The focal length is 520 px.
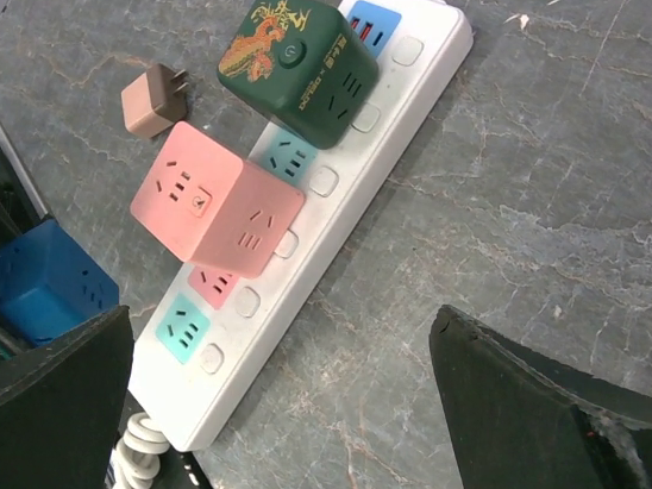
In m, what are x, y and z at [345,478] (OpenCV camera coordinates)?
(0.011, 0.132, 0.286)

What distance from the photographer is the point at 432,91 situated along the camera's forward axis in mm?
289

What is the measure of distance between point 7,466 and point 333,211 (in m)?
0.223

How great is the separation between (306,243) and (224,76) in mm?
99

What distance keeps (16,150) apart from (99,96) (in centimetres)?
12.8

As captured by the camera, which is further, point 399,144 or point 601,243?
point 399,144

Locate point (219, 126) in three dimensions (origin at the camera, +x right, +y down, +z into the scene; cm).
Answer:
(-7.9, -8.7, 37.9)

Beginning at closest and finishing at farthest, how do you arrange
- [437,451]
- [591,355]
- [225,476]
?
[591,355], [437,451], [225,476]

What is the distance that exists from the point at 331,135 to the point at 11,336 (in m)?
0.186

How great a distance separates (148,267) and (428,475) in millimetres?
246

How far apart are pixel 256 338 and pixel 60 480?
0.202 metres

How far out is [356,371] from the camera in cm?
29.5

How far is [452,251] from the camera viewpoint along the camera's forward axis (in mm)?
284

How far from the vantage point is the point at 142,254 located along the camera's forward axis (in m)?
0.392

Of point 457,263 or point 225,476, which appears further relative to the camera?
point 225,476

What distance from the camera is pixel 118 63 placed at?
449 millimetres

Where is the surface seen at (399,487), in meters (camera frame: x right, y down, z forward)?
(0.039, 0.129, 0.272)

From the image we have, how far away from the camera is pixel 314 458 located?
296 millimetres

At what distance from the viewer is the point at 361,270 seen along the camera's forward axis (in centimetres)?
30.6

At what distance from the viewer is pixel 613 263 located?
25.0cm

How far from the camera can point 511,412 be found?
99 mm

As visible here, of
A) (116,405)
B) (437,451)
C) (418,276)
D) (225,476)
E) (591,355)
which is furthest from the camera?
(225,476)

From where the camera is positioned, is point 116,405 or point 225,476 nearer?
point 116,405
